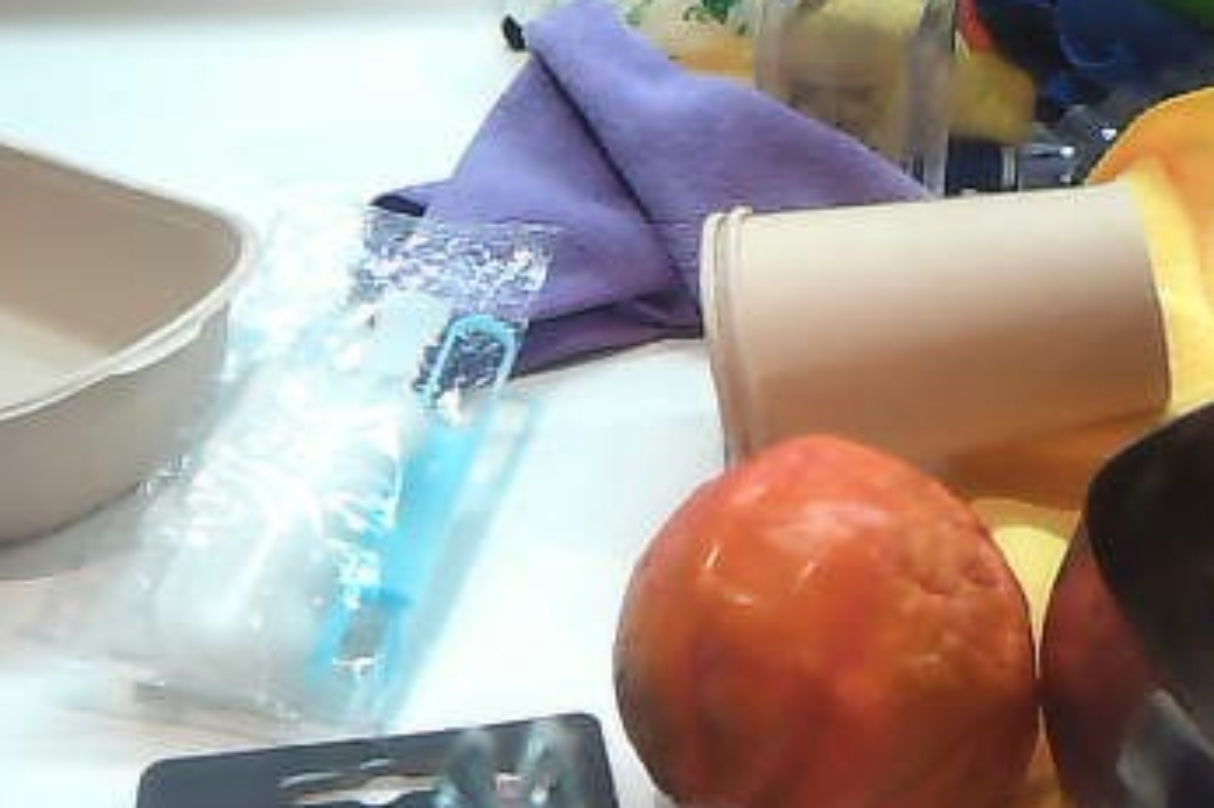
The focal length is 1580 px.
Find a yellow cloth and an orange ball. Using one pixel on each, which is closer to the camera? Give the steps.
Yellow cloth: pixel (1212, 159), depth: about 42.5 cm
Orange ball: pixel (823, 627), depth: about 25.7 cm
Compare the depths: 25.7 < 42.5
Closer to the camera: orange ball
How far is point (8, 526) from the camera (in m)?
0.367
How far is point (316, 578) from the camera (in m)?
0.335
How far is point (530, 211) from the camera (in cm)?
46.0
